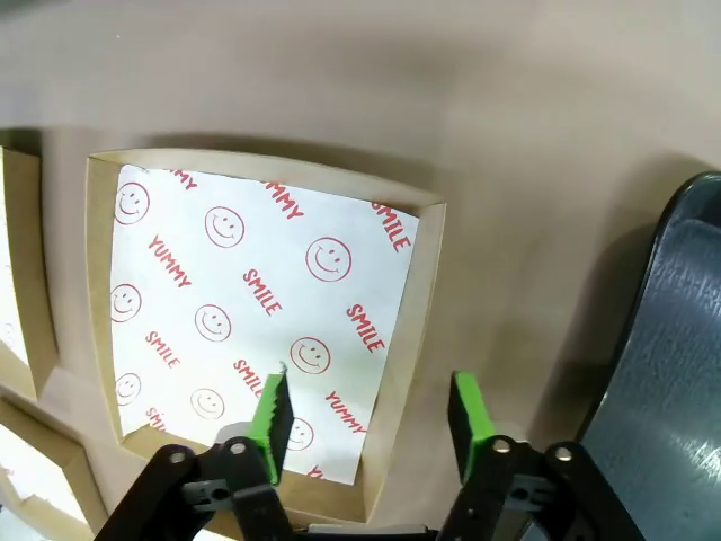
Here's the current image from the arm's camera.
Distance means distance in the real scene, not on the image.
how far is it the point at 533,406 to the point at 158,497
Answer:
14.9 cm
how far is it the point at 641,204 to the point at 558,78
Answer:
5.8 cm
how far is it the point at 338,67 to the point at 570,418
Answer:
17.5 cm
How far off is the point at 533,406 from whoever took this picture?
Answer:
16.3 cm
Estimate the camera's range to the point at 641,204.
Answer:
13.1 cm
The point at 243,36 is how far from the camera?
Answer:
12.6 cm
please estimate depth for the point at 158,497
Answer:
7.6 cm
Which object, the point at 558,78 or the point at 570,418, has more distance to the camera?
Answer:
The point at 570,418
